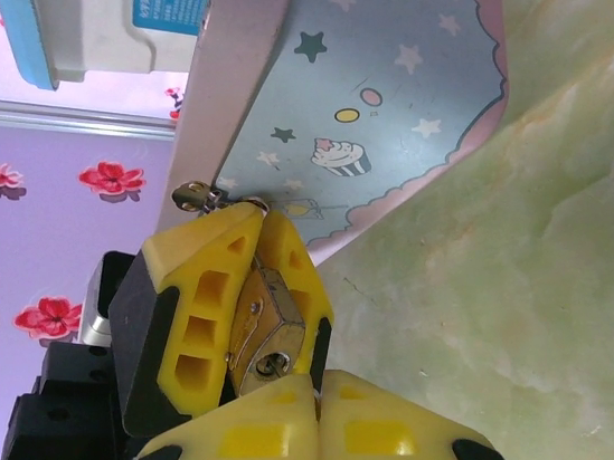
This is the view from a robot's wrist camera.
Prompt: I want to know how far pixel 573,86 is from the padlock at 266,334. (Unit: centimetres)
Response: The distance is about 11.3 centimetres.

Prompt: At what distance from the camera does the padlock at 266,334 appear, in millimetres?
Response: Around 113 millimetres.

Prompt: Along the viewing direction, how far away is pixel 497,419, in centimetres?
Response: It's 14.9 centimetres away.

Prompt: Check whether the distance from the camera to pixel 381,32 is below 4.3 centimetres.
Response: No.

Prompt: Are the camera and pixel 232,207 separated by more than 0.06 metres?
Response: Yes.

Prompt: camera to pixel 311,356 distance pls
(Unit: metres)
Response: I'd estimate 0.142 metres.

